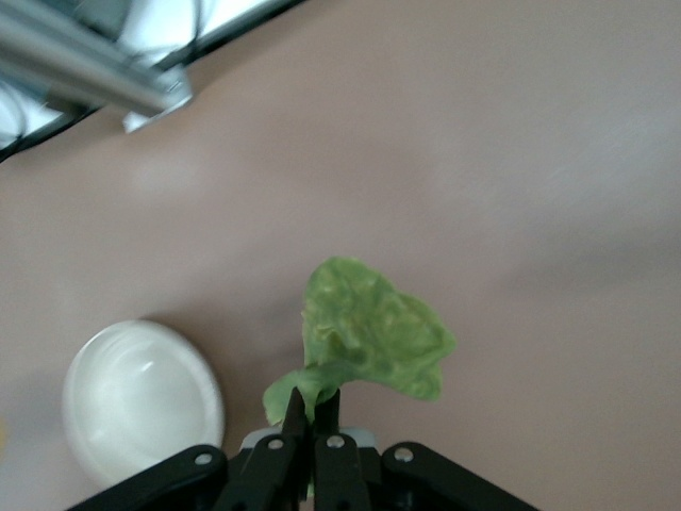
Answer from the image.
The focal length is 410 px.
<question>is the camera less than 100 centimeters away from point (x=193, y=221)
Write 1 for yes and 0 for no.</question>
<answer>1</answer>
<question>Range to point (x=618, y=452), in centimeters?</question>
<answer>35.5 centimeters</answer>
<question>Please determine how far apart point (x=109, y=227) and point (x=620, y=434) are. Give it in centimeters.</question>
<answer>56.6 centimeters</answer>
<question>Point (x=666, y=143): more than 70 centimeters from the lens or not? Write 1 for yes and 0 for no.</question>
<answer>0</answer>
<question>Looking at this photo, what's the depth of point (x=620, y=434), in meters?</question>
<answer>0.353 meters</answer>
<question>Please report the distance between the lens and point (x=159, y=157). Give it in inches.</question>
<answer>18.1 inches</answer>
